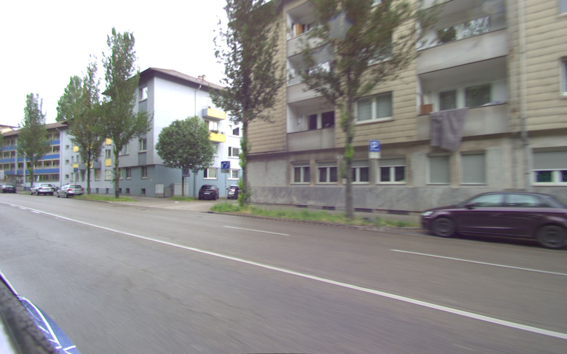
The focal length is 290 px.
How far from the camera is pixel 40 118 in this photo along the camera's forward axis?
44.8 meters

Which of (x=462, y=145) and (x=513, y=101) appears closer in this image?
(x=513, y=101)

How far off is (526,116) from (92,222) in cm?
1603

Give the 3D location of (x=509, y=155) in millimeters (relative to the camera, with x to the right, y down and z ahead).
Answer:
(9075, -811, 11621)

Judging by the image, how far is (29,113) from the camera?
44600mm

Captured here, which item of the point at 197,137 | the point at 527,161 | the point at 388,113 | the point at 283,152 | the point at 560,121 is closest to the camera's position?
the point at 560,121

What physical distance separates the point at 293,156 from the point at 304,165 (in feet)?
2.95

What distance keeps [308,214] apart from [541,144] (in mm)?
9201

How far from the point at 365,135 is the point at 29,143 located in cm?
5173

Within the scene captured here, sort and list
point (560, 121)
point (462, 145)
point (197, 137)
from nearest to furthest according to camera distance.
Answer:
point (560, 121)
point (462, 145)
point (197, 137)

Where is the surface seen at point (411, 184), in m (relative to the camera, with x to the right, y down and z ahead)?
(6.25, 0.37, 13.90)

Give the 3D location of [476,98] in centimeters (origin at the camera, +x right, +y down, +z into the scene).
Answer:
(897, -342, 1341)

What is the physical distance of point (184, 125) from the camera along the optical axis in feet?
88.1

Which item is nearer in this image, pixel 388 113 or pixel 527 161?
pixel 527 161

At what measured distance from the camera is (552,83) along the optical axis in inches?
417

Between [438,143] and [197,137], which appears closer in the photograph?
[438,143]

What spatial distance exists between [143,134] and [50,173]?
49514 mm

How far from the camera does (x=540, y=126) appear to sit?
36.2 ft

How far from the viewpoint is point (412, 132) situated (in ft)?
44.8

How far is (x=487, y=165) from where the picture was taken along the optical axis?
40.1 feet

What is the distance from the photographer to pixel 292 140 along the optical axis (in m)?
18.2

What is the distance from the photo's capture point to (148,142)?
30157 mm

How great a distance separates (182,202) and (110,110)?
36.8 feet
